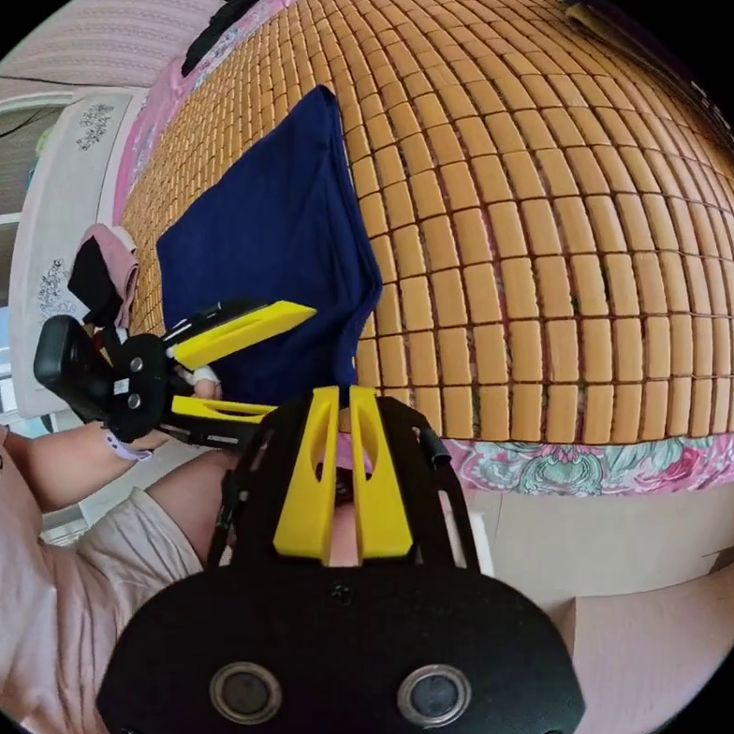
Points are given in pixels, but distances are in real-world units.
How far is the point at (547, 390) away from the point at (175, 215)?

Roughly 25.8 inches

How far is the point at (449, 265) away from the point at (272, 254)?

Roughly 6.9 inches

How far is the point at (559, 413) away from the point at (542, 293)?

Roughly 3.2 inches

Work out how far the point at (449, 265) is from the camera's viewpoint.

Roughly 7.1 inches

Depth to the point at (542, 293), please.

Roughly 6.0 inches

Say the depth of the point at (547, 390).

Roughly 6.2 inches

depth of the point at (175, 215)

Roughly 15.9 inches

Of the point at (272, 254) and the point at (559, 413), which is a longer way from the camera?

The point at (272, 254)

